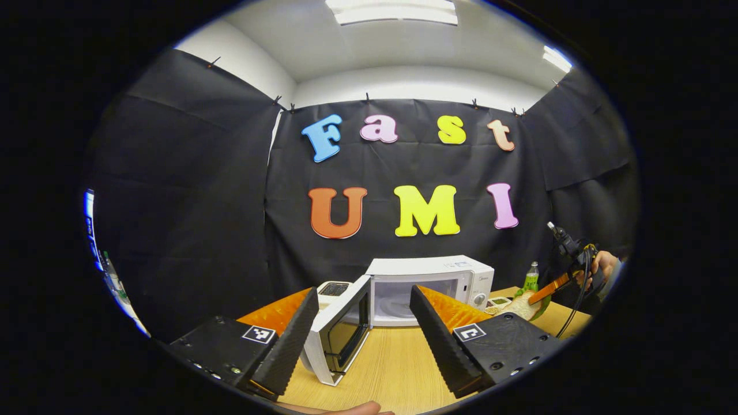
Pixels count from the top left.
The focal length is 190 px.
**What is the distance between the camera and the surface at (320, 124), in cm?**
101.4 cm.

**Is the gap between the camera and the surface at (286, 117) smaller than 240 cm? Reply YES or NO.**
YES.

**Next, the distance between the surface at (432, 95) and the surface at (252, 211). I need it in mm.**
1474 mm.

